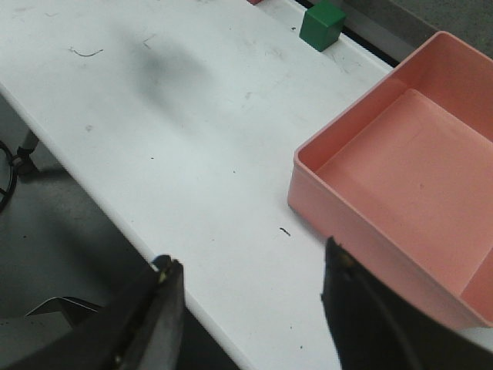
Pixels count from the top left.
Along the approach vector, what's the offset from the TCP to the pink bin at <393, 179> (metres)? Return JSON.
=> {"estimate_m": 0.374}
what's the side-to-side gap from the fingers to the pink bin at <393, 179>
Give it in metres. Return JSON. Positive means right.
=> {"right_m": 0.191}
